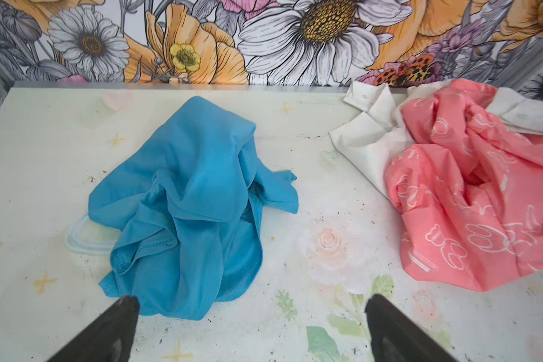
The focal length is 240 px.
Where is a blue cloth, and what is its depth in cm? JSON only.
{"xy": [185, 197], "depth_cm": 23.6}
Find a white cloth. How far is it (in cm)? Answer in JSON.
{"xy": [381, 143], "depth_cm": 40.3}
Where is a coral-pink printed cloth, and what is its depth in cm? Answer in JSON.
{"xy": [493, 193], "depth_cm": 29.7}
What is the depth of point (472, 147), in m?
0.35
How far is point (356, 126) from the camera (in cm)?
48.8
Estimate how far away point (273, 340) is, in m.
0.29
